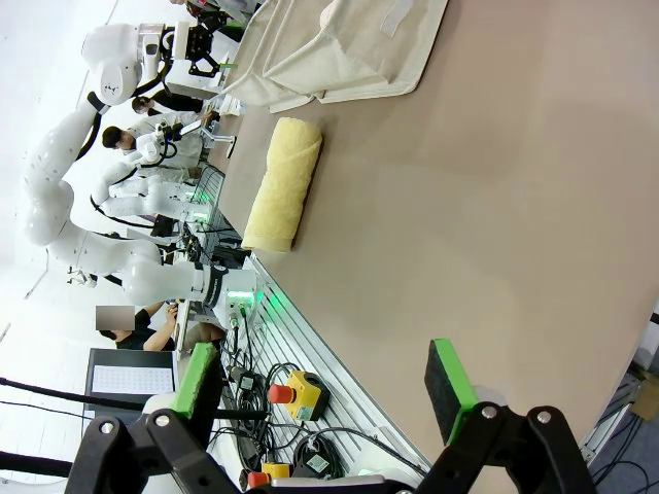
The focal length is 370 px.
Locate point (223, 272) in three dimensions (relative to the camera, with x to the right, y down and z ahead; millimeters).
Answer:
(-318, 54, 1082)

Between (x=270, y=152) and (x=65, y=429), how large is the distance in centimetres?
379.0

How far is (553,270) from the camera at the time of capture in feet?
0.755

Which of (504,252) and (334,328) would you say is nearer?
(504,252)

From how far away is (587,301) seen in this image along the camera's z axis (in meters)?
0.203

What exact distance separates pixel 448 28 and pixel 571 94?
0.204 meters

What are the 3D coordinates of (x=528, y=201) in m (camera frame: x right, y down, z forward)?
(0.151, -0.040, 0.257)

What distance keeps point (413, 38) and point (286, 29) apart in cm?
27.7

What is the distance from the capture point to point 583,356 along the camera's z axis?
0.646 ft

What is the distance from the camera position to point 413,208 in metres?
0.374

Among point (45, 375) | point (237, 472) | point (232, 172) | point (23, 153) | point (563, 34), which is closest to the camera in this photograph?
point (563, 34)

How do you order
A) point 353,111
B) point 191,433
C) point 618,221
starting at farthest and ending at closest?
point 353,111 > point 618,221 > point 191,433

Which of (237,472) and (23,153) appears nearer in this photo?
(237,472)

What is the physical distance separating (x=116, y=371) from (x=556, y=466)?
1436 millimetres

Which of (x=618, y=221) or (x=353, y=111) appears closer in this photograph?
(x=618, y=221)

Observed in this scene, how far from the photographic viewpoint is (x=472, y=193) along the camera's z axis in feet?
1.011

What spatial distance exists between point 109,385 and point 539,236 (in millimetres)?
1352

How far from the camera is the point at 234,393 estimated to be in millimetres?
1103

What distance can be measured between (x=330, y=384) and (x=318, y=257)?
0.302 m

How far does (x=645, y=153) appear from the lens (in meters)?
0.176

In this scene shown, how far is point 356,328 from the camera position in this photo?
41.3 cm

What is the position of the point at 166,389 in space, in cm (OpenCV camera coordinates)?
(-58.9, 48.6, 119.1)

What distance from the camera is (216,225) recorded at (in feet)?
6.633
